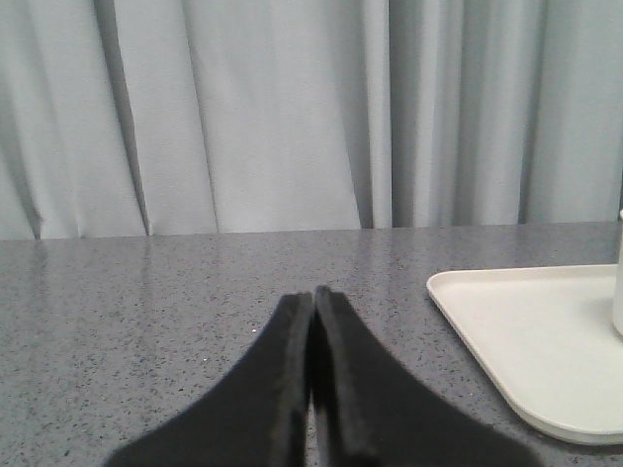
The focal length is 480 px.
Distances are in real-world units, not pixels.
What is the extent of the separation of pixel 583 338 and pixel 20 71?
64.1 cm

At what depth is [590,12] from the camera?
1.962 ft

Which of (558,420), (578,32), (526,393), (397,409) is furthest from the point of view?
(578,32)

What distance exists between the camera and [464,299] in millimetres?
419

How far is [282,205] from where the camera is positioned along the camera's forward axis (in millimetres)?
639

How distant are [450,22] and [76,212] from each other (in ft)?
1.738

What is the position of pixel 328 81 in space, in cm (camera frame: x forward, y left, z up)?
(59.5, -2.1, 18.8)

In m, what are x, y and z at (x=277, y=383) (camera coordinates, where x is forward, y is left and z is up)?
(0.077, 0.005, -0.023)

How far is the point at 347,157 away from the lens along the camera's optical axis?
2.066ft

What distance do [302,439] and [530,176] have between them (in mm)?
686

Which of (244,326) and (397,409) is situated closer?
(397,409)

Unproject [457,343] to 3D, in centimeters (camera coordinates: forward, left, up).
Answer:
(35.4, -10.5, -7.9)

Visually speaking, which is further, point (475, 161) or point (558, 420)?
point (475, 161)

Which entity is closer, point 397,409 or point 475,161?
point 397,409

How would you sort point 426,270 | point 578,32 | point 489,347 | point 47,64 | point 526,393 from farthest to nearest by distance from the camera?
point 578,32 → point 47,64 → point 426,270 → point 489,347 → point 526,393

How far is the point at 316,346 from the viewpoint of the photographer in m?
0.110

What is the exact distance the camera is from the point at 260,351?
90 mm

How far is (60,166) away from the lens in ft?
1.998

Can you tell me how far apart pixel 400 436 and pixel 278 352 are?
0.031 m

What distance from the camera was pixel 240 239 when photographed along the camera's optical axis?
608mm

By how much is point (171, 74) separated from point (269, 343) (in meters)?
0.546

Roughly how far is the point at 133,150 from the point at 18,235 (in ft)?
0.614

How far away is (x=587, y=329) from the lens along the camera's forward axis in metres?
0.365
